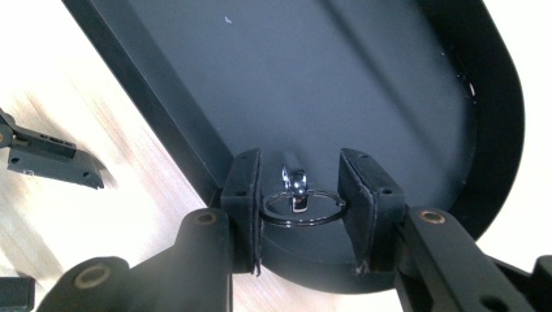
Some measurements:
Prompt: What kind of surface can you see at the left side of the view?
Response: A light wood-grain surface

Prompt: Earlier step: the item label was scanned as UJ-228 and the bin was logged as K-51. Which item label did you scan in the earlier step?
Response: UJ-228

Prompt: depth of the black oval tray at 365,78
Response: 6.2 inches

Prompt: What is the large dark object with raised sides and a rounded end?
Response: It is a black tray.

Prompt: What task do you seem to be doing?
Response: Picking up or placing a ring-shaped metal item

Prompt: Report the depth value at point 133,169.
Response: 6.4 inches

